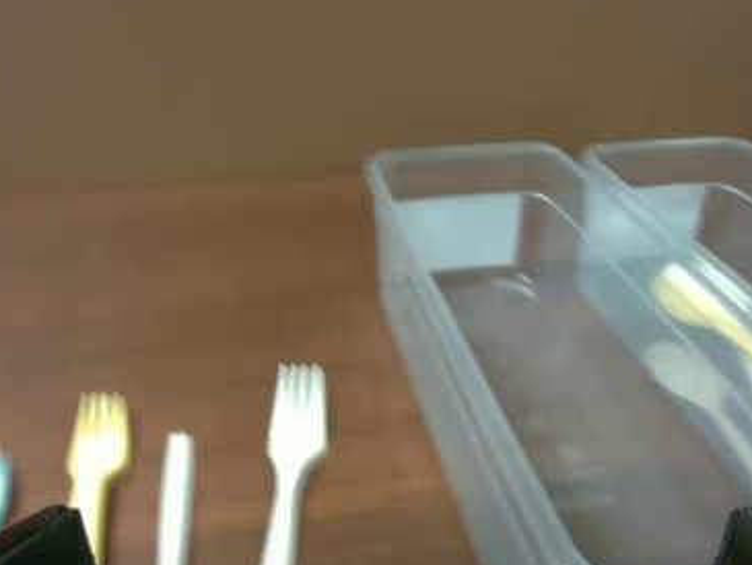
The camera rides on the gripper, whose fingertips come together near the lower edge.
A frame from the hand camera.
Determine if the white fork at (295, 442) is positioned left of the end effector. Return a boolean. true
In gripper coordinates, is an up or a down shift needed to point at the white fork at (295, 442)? down
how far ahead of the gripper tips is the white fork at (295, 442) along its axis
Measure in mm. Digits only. 213
